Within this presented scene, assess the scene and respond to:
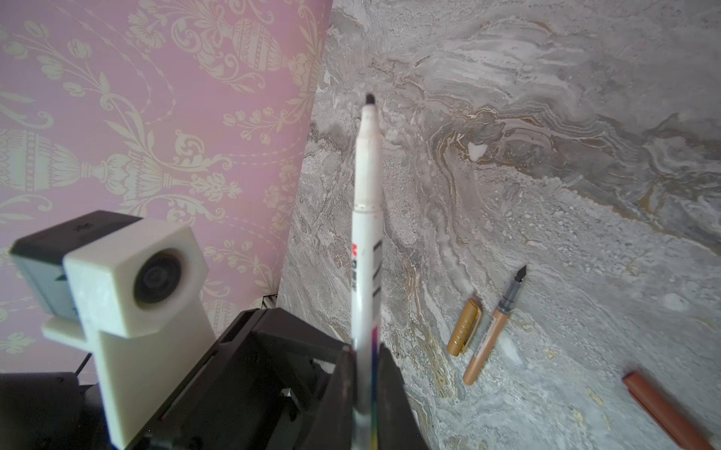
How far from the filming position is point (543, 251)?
0.713ft

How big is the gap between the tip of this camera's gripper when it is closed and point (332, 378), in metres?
0.02

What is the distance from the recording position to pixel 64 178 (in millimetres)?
388

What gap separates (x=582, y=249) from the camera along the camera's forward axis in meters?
0.20

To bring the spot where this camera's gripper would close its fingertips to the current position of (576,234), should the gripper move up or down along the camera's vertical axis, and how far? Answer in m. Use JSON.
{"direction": "up", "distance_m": 0.039}

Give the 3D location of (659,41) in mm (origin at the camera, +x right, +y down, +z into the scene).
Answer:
(208, -117, 176)

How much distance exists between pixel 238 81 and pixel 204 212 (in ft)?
0.84

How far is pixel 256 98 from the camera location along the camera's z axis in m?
0.53

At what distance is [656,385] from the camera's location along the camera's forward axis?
0.17m

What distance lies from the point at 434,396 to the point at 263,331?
0.23 meters

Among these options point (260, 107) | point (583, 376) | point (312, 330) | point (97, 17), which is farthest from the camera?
point (260, 107)

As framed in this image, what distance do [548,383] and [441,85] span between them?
30.0 cm

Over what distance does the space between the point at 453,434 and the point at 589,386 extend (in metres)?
0.14

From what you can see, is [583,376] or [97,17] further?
[97,17]

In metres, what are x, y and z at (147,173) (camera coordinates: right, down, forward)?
(-0.382, -0.077, 0.448)

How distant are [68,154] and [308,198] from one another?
367mm

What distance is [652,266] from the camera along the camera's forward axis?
0.562ft

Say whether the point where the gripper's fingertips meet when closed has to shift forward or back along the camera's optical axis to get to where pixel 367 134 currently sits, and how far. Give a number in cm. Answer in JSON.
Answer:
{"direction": "back", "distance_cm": 2.0}

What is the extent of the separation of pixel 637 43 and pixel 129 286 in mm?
329

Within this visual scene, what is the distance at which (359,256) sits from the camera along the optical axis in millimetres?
81

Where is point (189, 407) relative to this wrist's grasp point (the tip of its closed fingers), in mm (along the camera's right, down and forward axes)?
(-73, 25, 13)

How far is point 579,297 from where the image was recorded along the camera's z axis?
19.8 cm

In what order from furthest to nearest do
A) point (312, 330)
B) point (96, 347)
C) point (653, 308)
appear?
point (653, 308), point (312, 330), point (96, 347)

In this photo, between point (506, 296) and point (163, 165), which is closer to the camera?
point (506, 296)

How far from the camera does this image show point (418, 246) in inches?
12.32

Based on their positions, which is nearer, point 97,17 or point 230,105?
point 97,17

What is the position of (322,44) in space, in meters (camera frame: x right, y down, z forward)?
(-0.094, -0.380, 0.586)
